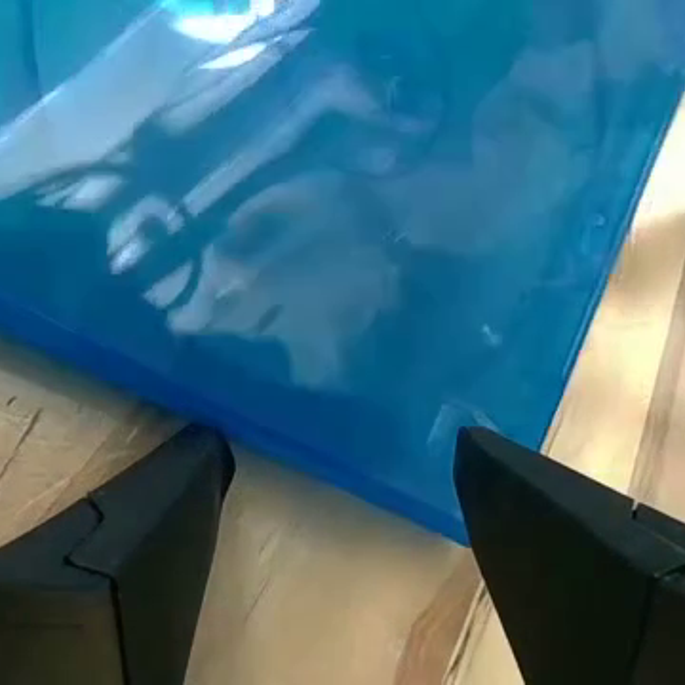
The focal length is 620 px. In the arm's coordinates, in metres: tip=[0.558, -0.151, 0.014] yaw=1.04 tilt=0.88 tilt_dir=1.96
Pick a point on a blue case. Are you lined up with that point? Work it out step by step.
Blue case: pixel (278, 200)
Spot straight below the gripper: (350, 455)
Error right in the picture ~ -0.019 m
Error up in the picture ~ 0.044 m
Picture right, in the arm's axes = (cos(yaw), sin(yaw)) = (cos(1.04), sin(1.04)) = (0.506, 0.862)
Picture up, in the arm's axes = (-sin(yaw), cos(yaw)) = (-0.862, 0.506)
Move = error right * picture right + error up * picture up = -0.019 * (0.506, 0.862) + 0.044 * (-0.862, 0.506) = (-0.048, 0.006) m
Target = tip + move = (0.558, -0.151) + (-0.048, 0.006) = (0.510, -0.145) m
Distance to move = sqrt((-0.048)**2 + 0.006**2) = 0.048 m
Lined up (within 0.02 m)? 0.048 >= 0.02, so no
